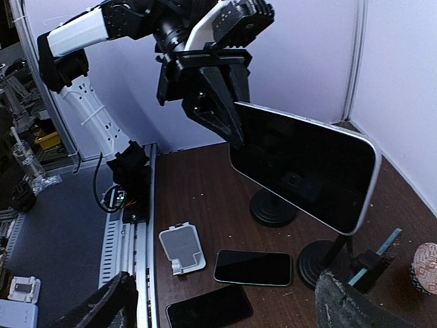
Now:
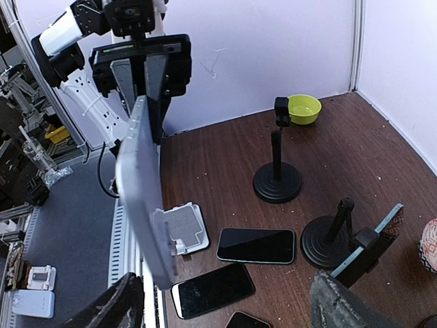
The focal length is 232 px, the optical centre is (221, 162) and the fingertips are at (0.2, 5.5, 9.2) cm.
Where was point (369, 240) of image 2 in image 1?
[371, 262]
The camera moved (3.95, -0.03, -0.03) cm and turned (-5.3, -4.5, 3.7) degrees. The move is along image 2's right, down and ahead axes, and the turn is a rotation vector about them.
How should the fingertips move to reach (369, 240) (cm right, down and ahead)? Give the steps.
Match in image 1: (371, 262)
Lens distortion: too large to triangulate
Depth by eye ≈ 22.3 cm
Right of the camera ≈ 17.3 cm
Down from the camera ≈ 9.2 cm
From the fingertips = (right, down, depth) − fingertips = (17.3, 9.2, 22.3) − (0.2, 5.5, 9.2) = (17.1, 3.7, 13.1) cm
Between the fingers? no
